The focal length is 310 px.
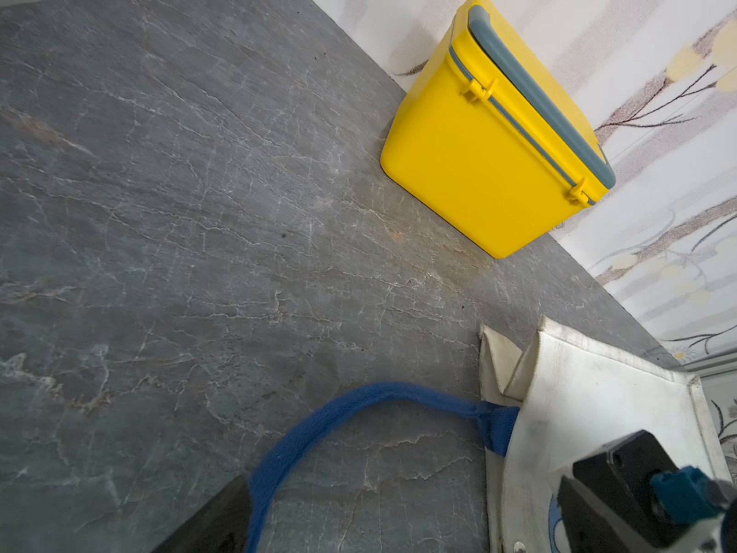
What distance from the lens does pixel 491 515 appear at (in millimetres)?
222

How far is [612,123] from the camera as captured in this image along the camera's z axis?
45.8cm

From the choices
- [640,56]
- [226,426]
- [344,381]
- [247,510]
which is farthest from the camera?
[640,56]

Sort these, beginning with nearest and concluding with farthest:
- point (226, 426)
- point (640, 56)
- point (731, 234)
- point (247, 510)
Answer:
1. point (247, 510)
2. point (226, 426)
3. point (640, 56)
4. point (731, 234)

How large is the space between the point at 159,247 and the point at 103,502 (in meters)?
0.11

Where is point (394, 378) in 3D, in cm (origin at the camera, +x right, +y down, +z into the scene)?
(2.1, 7.1, 22.8)

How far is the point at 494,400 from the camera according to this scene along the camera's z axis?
10.38 inches

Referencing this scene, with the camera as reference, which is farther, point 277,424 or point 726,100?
point 726,100

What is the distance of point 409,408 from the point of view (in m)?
0.22

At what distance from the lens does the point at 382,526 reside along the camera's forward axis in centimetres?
18.3

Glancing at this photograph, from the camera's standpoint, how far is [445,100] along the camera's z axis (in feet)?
0.89

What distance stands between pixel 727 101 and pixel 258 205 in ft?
2.16

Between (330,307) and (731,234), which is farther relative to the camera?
(731,234)

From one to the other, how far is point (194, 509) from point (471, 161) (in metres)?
0.31

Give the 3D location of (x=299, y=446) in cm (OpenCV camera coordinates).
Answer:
(-3.7, 8.9, 17.8)

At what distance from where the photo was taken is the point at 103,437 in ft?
0.47

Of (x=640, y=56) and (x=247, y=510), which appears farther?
(x=640, y=56)

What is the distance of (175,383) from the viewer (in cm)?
16.1

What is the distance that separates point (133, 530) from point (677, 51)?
691mm

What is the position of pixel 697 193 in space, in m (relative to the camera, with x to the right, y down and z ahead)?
(0.591, -0.140, 0.485)

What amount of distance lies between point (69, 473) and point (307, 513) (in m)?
0.10

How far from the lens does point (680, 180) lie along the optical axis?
0.48 metres

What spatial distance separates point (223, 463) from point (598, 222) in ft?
2.27
